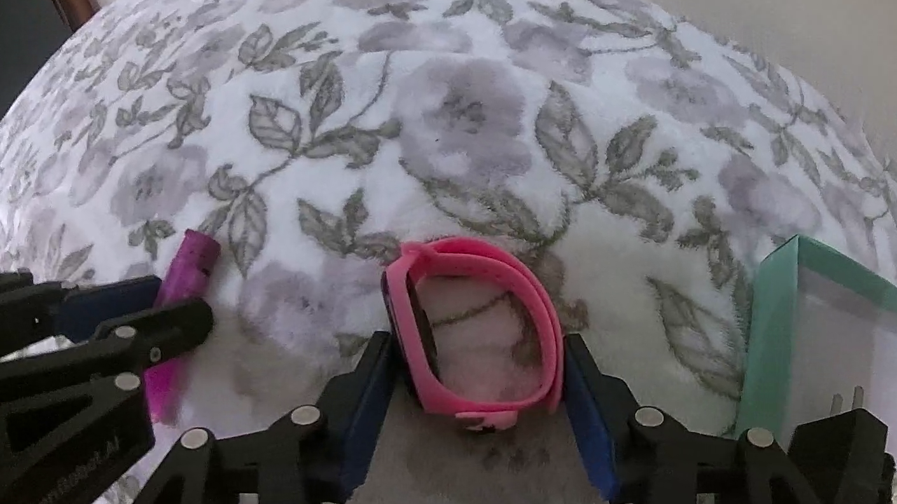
(1) Measured side to side, is the pink wristband at (450, 257) larger than 22 millimeters?
Solution: yes
